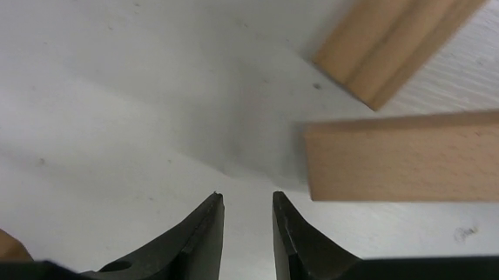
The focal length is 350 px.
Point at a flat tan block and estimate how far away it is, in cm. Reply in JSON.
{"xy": [419, 157], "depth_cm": 13.0}
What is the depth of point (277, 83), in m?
0.14
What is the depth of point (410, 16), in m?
0.10
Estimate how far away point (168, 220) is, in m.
0.19
